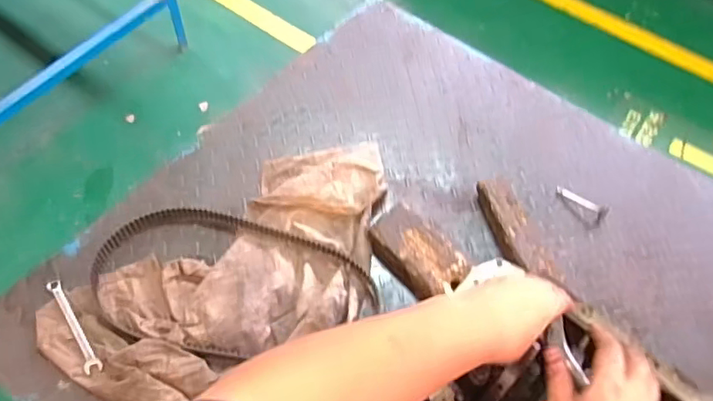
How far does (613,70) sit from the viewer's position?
7.038 ft

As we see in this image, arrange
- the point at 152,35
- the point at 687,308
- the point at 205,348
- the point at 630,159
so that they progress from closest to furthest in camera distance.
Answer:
the point at 205,348, the point at 687,308, the point at 630,159, the point at 152,35

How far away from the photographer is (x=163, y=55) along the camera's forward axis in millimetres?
2159

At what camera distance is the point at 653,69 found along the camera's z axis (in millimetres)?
2111

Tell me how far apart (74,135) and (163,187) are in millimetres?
1157

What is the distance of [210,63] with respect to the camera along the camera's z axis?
2.132 meters

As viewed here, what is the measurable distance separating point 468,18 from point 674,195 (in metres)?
1.525

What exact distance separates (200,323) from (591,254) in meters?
0.674

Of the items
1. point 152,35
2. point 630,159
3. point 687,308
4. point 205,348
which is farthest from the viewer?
point 152,35

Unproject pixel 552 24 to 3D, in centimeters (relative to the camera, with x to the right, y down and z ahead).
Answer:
(76.9, -69.0, 223.8)

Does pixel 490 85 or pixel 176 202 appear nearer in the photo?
pixel 176 202

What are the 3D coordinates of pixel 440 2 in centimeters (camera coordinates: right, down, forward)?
(36.8, -86.1, 248.8)

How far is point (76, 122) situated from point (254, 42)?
695mm

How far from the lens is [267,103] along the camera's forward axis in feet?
3.770

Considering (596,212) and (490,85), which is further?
(490,85)

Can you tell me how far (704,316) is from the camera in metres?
0.957

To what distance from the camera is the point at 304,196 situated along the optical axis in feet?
3.335

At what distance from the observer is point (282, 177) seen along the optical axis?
1068mm

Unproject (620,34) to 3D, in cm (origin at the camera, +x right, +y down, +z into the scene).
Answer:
(102.9, -64.7, 222.6)

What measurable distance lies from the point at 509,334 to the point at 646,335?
1.818 ft

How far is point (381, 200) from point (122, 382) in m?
0.517

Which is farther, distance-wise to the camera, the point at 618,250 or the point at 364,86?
the point at 364,86

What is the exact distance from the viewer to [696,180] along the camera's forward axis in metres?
1.093
